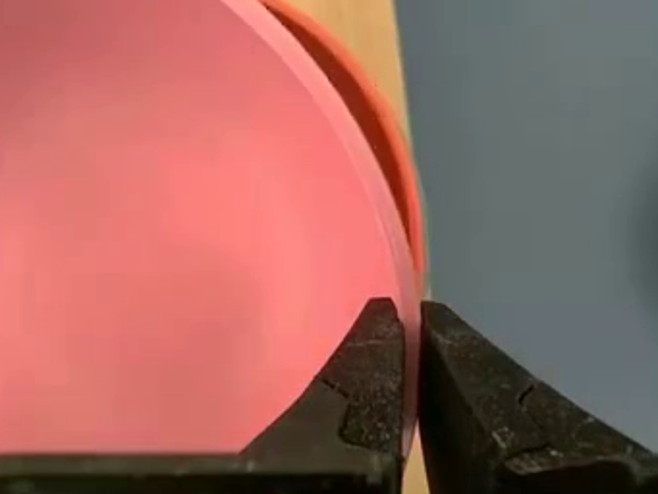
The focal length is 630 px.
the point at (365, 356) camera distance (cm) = 8
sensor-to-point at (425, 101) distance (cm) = 39
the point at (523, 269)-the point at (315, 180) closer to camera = point at (315, 180)
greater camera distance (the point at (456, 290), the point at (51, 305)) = point at (456, 290)
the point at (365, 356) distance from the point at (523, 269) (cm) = 31
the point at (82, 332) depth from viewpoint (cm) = 15
